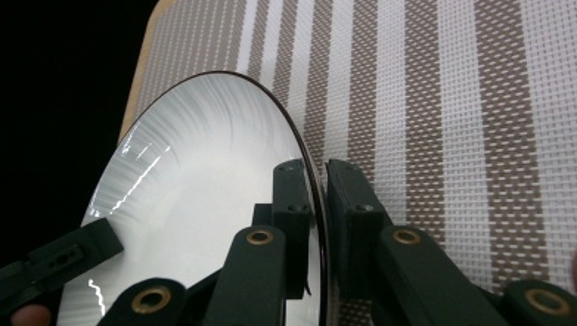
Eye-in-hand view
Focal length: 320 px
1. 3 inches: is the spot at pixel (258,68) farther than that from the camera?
Yep.
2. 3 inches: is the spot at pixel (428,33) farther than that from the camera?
Yep.
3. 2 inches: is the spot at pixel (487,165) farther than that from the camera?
Yep.
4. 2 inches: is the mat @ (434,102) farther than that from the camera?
Yep.
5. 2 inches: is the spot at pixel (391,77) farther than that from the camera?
Yep.
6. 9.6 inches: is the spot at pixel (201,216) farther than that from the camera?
Nope.
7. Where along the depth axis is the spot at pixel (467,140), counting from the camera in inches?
3.7 inches.
